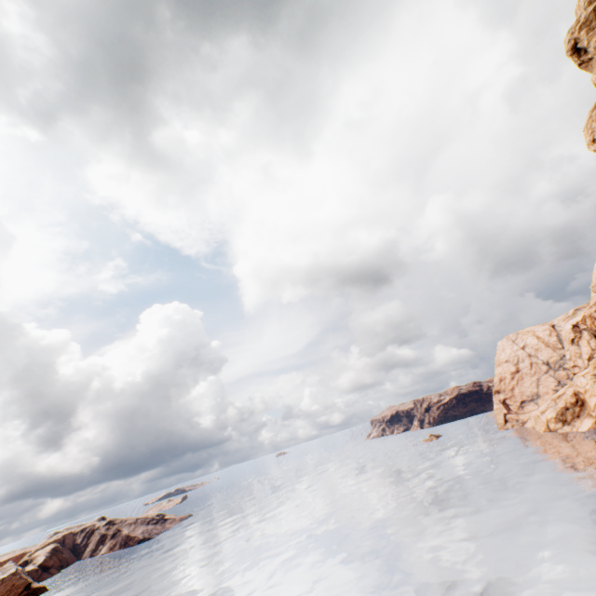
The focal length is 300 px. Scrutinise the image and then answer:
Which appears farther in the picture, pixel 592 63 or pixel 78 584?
pixel 78 584

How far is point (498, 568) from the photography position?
30547 millimetres

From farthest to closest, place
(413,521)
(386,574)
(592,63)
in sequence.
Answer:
(413,521) → (386,574) → (592,63)

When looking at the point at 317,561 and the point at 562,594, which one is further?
the point at 317,561

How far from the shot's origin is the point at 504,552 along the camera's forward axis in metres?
32.8

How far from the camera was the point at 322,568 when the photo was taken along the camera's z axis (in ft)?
140

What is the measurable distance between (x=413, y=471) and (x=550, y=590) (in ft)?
193

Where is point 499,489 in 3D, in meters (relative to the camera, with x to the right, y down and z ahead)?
(33.93, 32.21, 50.16)

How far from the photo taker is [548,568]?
28.4m

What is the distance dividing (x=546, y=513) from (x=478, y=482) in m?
19.9

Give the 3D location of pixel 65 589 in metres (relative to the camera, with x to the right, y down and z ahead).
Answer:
(-58.18, 72.88, 74.62)

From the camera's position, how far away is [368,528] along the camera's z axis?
51500 millimetres

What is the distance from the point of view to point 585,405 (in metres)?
70.6

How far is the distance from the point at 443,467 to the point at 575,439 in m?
28.1

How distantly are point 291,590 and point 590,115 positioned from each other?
58.0m

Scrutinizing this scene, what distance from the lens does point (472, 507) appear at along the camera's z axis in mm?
46750

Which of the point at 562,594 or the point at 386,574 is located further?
the point at 386,574

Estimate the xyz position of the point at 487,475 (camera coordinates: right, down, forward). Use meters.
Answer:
(37.34, 34.96, 58.72)

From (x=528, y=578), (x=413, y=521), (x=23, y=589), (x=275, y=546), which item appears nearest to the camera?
(x=528, y=578)

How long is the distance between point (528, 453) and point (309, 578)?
53126 mm

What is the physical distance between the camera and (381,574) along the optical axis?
120 feet

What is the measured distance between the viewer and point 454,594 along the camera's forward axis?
28.9 meters

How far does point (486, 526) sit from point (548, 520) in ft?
23.4
